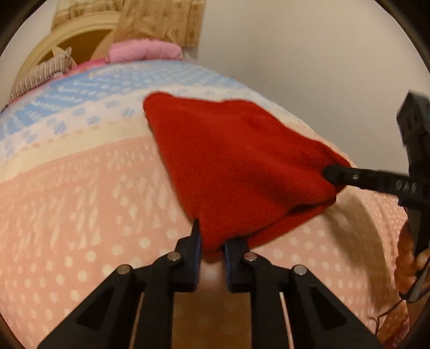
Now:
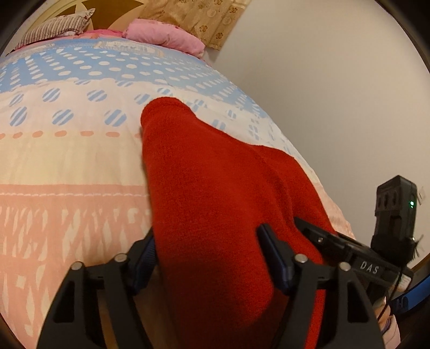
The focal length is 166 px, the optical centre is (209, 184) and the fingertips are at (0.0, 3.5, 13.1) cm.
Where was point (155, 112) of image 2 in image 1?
[150, 101]
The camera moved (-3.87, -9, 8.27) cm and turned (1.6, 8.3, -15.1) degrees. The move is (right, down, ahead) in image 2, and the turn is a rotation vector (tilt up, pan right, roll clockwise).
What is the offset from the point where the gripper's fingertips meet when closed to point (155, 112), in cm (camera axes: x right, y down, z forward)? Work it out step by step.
Same point in image 1: (150, 101)
Lens distortion: too large to triangulate
Depth ≈ 15.0 cm
Right of the camera ≈ -5.5 cm
Down from the camera ≈ -7.3 cm
From the fingertips = (right, down, depth) − fingertips = (-5.5, -7.3, 15.0) − (0.0, 3.5, 13.1) = (-5.5, -10.8, 1.9) cm
Between the fingers? no
